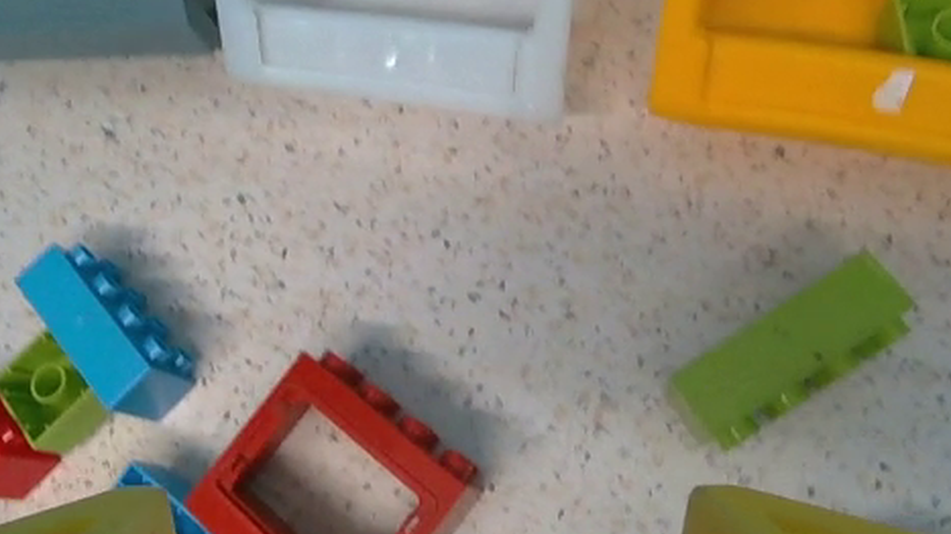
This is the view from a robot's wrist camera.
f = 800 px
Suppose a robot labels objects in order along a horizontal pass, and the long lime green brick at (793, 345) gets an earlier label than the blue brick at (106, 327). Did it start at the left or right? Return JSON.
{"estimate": "right"}
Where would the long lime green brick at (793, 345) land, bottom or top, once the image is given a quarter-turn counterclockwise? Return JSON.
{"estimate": "top"}
